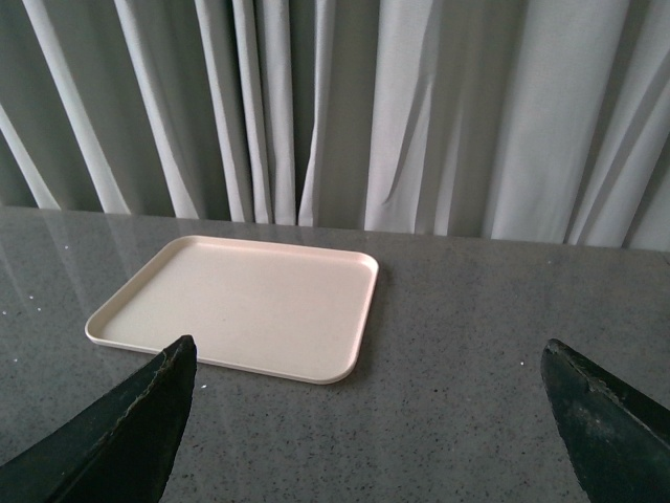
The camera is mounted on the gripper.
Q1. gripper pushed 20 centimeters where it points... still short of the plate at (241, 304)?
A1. yes

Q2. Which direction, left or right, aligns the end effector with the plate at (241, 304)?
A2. left

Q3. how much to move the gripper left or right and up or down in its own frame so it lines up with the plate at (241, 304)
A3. 12.2 centimeters to the left, 23.0 centimeters down

